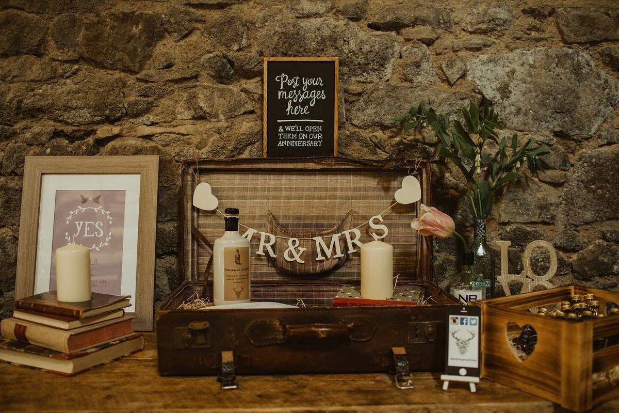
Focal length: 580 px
The clear glass vase located at (483, 258) nearer to the lens than the brown leather book located at (73, 307)?

No

Tell me the distance from the viewpoint to the suitcase lid.

1.40 metres

The vintage brown suitcase located at (312, 291) is how far from the clear glass vase located at (483, 258)?

0.41 metres

Give the depth of the white glass bottle located at (231, 264) relative to the camera.

1.23 metres

